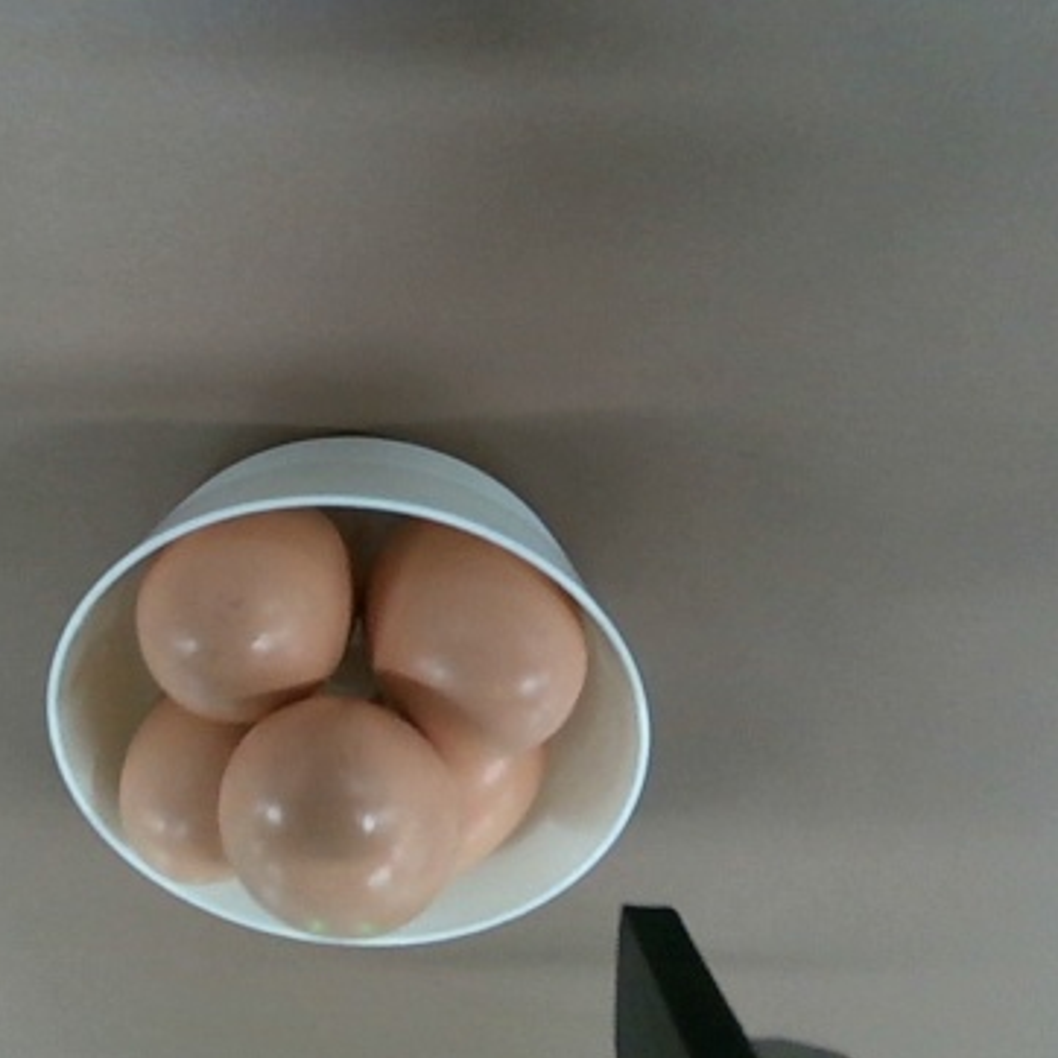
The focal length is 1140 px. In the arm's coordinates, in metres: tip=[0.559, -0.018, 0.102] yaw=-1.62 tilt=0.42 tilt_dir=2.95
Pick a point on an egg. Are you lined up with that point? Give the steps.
Egg: at (249, 600)
Going straight down, the gripper lands at: (319, 738)
Offset right in the picture ≈ -0.013 m
Offset up in the picture ≈ 0.017 m
Picture right, in the arm's axes = (cos(yaw), sin(yaw)) = (cos(-1.62), sin(-1.62)) = (-0.049, -0.999)
Picture up, in the arm's axes = (-sin(yaw), cos(yaw)) = (0.999, -0.049)
Move = offset right × picture right + offset up × picture up = -0.013 × (-0.049, -0.999) + 0.017 × (0.999, -0.049) = (0.018, 0.012) m
Target = tip + move = (0.559, -0.018) + (0.018, 0.012) = (0.577, -0.006) m
Distance to move = √(0.018² + 0.012²) = 0.022 m
Lined up (within 0.02 m)? 0.022 ≥ 0.02, so no
